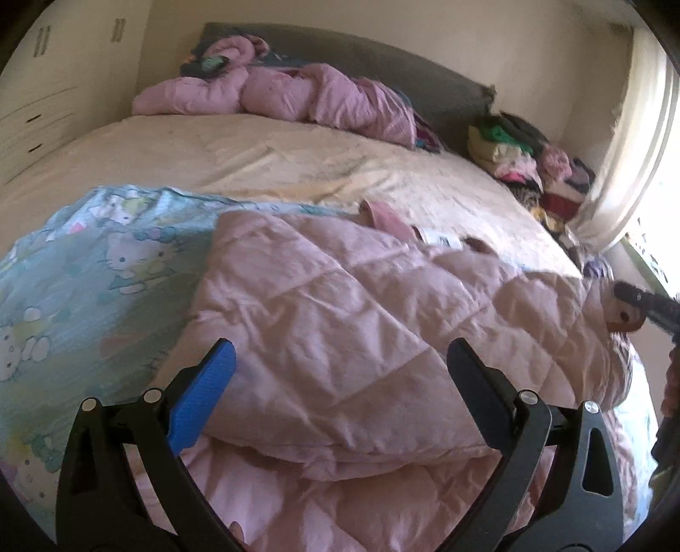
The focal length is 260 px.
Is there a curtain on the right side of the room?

Yes, there is.

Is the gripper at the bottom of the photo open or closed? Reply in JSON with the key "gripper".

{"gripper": "open"}

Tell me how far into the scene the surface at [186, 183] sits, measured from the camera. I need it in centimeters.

roughly 38.9 centimeters

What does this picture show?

A gripper is in front of a folded pink quilted item on a bed, with more bedding and a pile of folded fabric in the background.

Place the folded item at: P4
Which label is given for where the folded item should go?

P4

